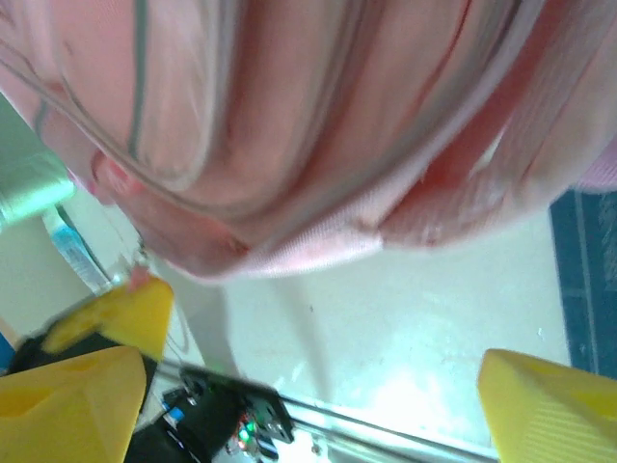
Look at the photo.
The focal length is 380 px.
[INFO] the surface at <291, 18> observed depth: 13.0 cm
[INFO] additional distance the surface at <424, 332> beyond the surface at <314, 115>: 9.4 cm
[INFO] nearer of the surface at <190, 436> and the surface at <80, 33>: the surface at <80, 33>
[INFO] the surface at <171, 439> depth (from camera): 39.9 cm
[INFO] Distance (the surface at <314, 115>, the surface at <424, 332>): 15.7 cm
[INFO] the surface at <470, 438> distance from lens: 25.3 cm
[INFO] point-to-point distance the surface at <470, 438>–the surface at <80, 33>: 33.5 cm
